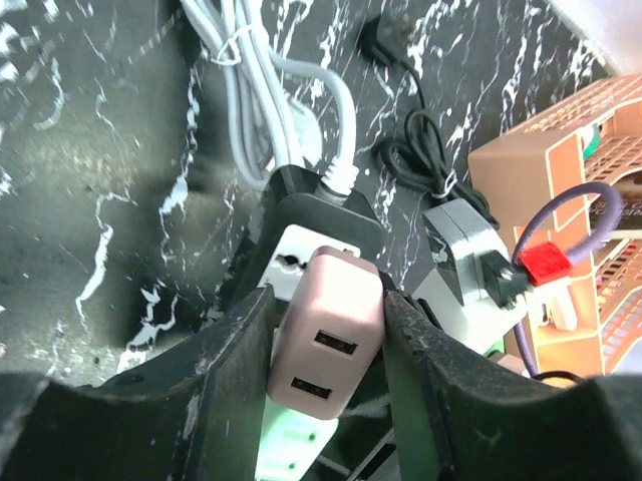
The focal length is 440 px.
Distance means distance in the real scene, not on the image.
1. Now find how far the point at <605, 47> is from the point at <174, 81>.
About 62.9 centimetres apart.
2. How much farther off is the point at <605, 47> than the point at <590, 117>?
Estimated 16.3 centimetres.
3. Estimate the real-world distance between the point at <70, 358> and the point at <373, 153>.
It comes to 28.0 centimetres.
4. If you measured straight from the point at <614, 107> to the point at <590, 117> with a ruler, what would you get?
They're about 4.3 centimetres apart.
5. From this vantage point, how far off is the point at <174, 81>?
Maybe 28.7 centimetres.
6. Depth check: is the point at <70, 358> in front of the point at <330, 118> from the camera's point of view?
yes
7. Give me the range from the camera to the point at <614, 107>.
That's 46.5 centimetres.
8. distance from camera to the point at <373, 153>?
39.1 centimetres.
